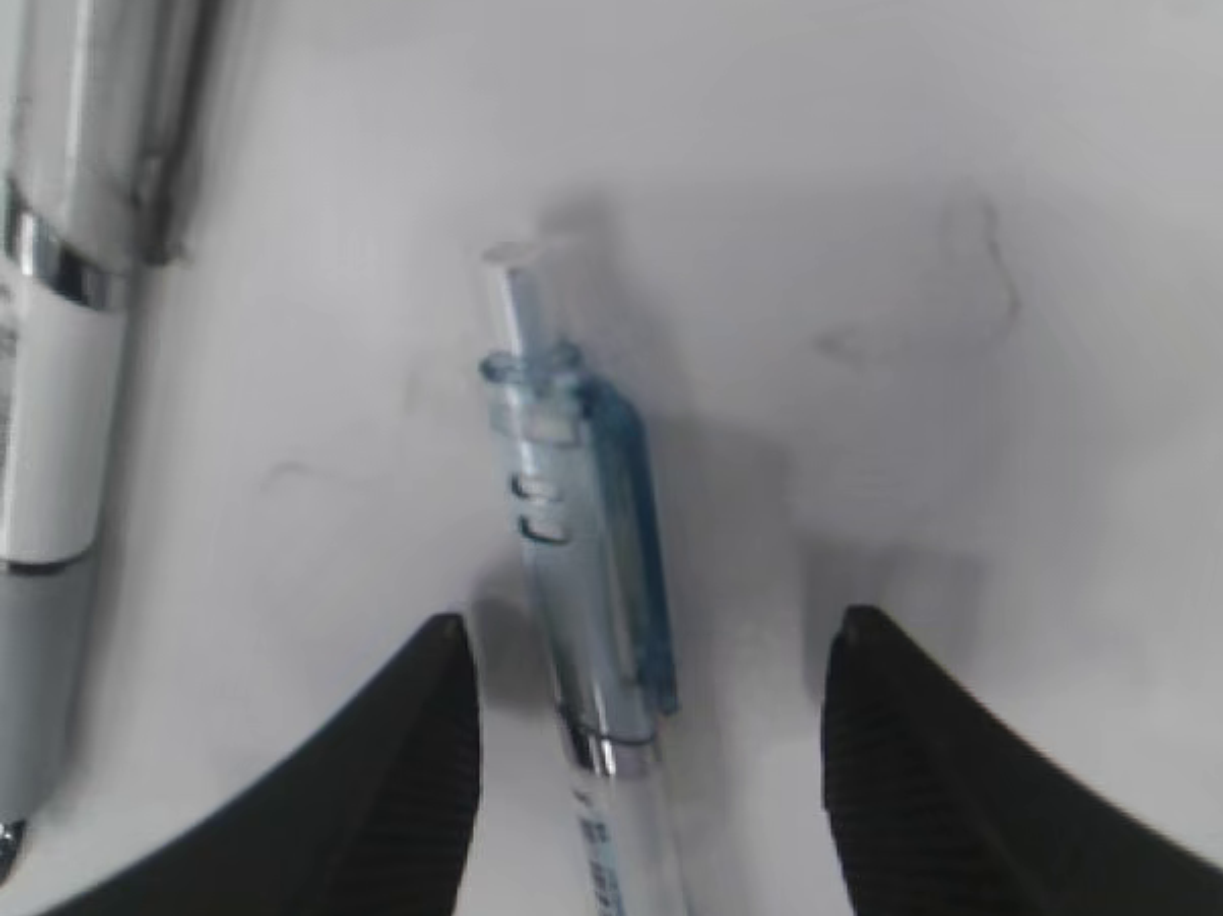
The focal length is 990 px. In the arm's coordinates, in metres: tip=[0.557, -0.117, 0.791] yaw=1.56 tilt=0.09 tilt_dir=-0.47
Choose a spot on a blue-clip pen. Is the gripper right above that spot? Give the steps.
Blue-clip pen: pixel (592, 655)
Spot straight below the gripper: (644, 639)
Offset right in the picture ≈ -0.006 m
Offset up in the picture ≈ 0.004 m
Picture right, in the arm's axes = (cos(yaw), sin(yaw)) = (cos(1.56), sin(1.56)) = (0.011, 1.000)
Picture up, in the arm's axes = (-sin(yaw), cos(yaw)) = (-1.000, 0.011)
Move = offset right × picture right + offset up × picture up = -0.006 × (0.011, 1.000) + 0.004 × (-1.000, 0.011) = (-0.004, -0.006) m
New position = tip + move = (0.557, -0.117) + (-0.004, -0.006) = (0.553, -0.123) m
Distance to move = √((-0.004)² + (-0.006)²) = 0.007 m
Lined up (within 0.02 m)? 0.007 < 0.02, so yes
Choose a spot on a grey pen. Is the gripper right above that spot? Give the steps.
Grey pen: pixel (61, 388)
Spot straight below the gripper: (644, 639)
Offset right in the picture ≈ -0.058 m
Offset up in the picture ≈ 0.035 m
Picture right, in the arm's axes = (cos(yaw), sin(yaw)) = (cos(1.56), sin(1.56)) = (0.011, 1.000)
Picture up, in the arm's axes = (-sin(yaw), cos(yaw)) = (-1.000, 0.011)
Move = offset right × picture right + offset up × picture up = -0.058 × (0.011, 1.000) + 0.035 × (-1.000, 0.011) = (-0.036, -0.058) m
New position = tip + move = (0.557, -0.117) + (-0.036, -0.058) = (0.521, -0.175) m
Distance to move = √((-0.036)² + (-0.058)²) = 0.068 m
Lined up (within 0.02 m)? 0.068 ≥ 0.02, so no
